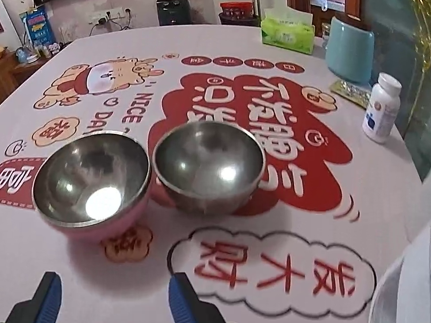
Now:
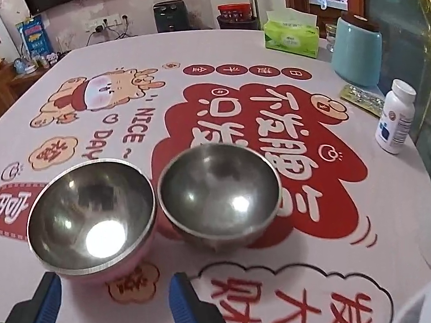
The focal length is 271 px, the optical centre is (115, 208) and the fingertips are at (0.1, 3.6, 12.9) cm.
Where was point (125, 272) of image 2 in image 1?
[121, 228]
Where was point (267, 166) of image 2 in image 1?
[253, 142]
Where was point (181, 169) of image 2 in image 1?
[174, 142]
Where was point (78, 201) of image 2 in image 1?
[80, 166]
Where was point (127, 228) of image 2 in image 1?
[124, 192]
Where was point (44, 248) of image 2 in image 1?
[48, 208]
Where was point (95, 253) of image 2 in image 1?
[94, 216]
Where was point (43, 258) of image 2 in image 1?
[46, 214]
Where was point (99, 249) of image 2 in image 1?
[98, 213]
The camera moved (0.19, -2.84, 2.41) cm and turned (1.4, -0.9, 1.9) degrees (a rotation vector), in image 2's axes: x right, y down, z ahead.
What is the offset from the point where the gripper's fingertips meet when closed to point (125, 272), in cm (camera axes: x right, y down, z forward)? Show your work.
In image 1: (121, 228)
Lens distortion: small
Corrected for the turn = (121, 228) rotated by (-1.4, 0.9, -1.9) degrees = (126, 234)
Disparity in y = 234 - 272 = -38 px
Pixels from centre = 234 - 208 = 26 px
Depth = (focal length · move down - pixels from centre · move ahead) / disparity = (271 · (-2.84) - 26 · 2.41) / (-38) = (-769.64 - 62.66) / (-38) = -832.3 / (-38) = 21.9 cm
Right of the camera ≈ 0.9 cm
Down from the camera ≈ 5.3 cm
From the fingertips = (right, down, depth) - fingertips = (0.9, 5.3, 21.9) - (0.1, 3.6, 12.9) = (0.8, 1.7, 9.0) cm
Between the fingers? no
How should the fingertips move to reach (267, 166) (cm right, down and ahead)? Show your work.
In image 1: (253, 142)
Lens distortion: too large to triangulate
Depth by eye ≈ 21.8 cm
Right of the camera ≈ 13.9 cm
Down from the camera ≈ -3.8 cm
From the fingertips = (right, down, depth) - fingertips = (13.9, -3.8, 21.8) - (0.1, 3.6, 12.9) = (13.8, -7.4, 8.9) cm
Between the fingers? no
